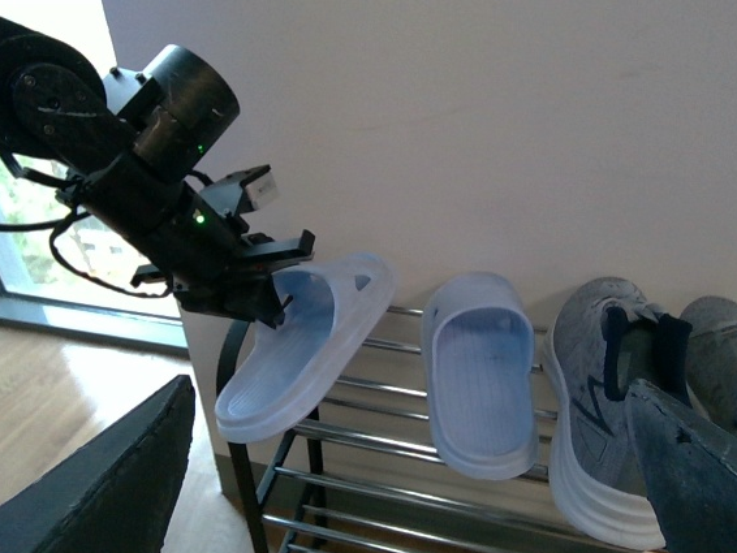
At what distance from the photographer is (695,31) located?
1.357 feet

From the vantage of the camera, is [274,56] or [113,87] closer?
[113,87]

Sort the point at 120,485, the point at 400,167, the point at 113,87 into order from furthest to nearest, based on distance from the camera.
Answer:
the point at 400,167, the point at 113,87, the point at 120,485

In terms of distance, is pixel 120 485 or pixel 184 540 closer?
pixel 120 485

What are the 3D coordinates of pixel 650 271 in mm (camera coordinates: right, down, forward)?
(288, -5, 526)

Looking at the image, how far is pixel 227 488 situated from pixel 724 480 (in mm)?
1036

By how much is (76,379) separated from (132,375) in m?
0.136

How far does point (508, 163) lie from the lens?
0.499m

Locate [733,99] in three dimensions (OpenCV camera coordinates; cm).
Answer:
(30.7, -14.9, 43.2)

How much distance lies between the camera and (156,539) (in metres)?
0.085

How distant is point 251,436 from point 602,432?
0.225m

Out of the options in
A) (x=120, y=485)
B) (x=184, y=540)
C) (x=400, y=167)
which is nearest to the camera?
(x=120, y=485)

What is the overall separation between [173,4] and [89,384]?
1.048 meters

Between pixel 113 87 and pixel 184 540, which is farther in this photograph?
pixel 184 540

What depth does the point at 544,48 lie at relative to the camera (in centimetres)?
44.1

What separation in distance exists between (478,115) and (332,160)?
151 millimetres

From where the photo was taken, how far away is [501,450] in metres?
0.384

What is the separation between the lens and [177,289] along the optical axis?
0.363m

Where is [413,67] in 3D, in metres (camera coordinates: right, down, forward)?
(0.041, -0.190, 0.469)

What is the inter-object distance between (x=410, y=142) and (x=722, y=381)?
329 millimetres

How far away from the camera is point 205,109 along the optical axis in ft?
0.991

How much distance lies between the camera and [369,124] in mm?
505

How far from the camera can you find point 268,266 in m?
0.361
